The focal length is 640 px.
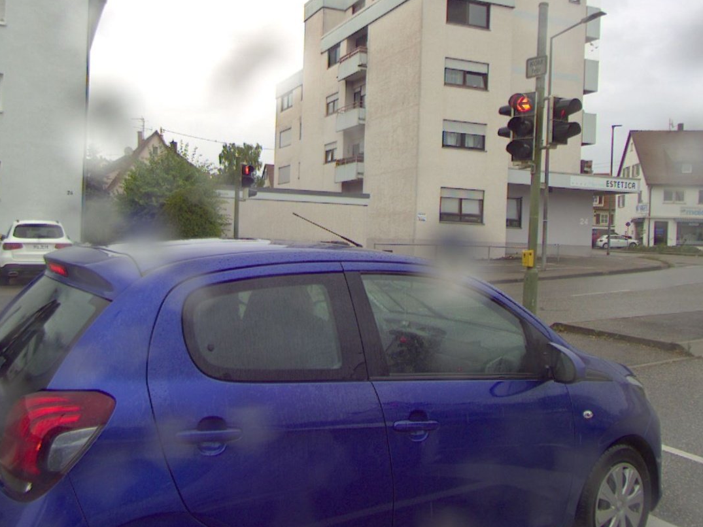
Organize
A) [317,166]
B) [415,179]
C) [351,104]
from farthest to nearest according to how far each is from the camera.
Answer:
[317,166] > [351,104] > [415,179]

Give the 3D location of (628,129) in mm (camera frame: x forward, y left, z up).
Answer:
(77434, -30763, 14661)

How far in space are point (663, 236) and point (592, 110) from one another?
41.3 m

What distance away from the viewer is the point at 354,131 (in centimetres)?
3587

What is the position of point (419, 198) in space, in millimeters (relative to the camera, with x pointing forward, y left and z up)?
(30061, -3003, 2887)

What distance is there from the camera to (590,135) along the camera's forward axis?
37069 mm

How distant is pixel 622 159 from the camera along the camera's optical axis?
260ft

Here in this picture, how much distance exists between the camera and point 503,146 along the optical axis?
8.21 meters

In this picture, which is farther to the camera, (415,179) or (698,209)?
(698,209)

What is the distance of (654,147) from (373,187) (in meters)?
53.5

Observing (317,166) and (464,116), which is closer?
(464,116)

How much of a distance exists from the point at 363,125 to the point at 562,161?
1082 cm

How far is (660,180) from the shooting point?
72965 mm

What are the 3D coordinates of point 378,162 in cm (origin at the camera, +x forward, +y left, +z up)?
(3254, -126, 487)

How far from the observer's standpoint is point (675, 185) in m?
73.0

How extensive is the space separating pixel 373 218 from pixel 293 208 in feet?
43.2

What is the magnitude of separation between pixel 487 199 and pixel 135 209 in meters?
19.3

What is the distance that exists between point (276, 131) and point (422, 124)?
75.4ft

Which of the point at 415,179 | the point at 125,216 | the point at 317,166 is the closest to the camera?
the point at 125,216

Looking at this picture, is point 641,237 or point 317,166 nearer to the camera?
point 317,166

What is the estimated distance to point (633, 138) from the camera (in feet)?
251

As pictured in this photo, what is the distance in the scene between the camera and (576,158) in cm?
3660

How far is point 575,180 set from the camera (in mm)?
34671
